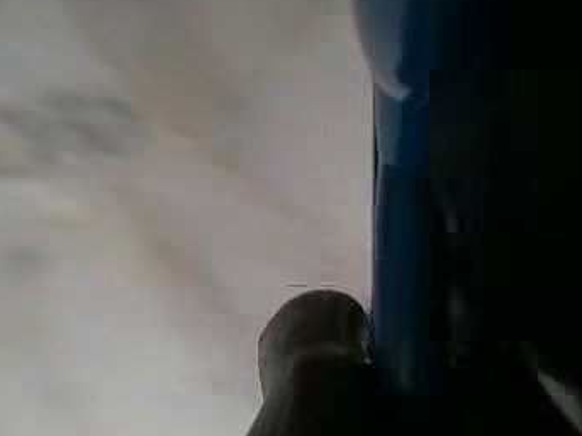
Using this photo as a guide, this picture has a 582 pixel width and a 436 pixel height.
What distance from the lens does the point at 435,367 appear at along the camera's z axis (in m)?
0.071

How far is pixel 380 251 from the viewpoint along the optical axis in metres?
0.080

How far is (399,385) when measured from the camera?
0.239 feet

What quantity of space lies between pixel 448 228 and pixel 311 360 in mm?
23

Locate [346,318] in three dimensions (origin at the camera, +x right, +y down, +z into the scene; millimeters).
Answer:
(8, 14, 93)

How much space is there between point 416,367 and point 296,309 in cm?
3.9

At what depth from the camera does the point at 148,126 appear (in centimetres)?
68.7

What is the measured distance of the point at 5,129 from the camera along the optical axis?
0.737 meters

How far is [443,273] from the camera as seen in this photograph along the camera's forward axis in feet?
0.236

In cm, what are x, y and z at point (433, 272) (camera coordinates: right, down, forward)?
(1.5, 0.6, 7.2)

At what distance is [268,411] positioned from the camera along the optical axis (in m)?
0.077

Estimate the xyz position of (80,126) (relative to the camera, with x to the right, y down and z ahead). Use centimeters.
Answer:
(-21.0, -9.1, 70.9)

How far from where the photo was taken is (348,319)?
92 mm

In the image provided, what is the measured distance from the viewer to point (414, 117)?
63 millimetres
